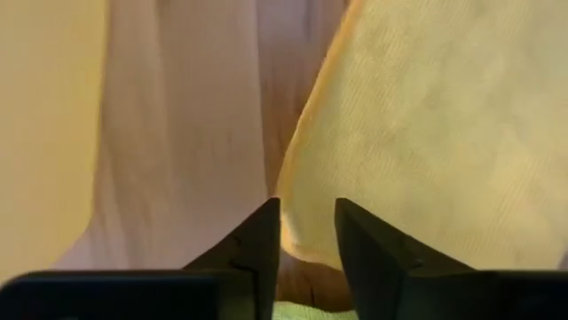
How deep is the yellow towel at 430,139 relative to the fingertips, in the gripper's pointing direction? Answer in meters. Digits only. 0.042
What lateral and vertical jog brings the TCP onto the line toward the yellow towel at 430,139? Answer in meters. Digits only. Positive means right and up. +0.062, +0.018
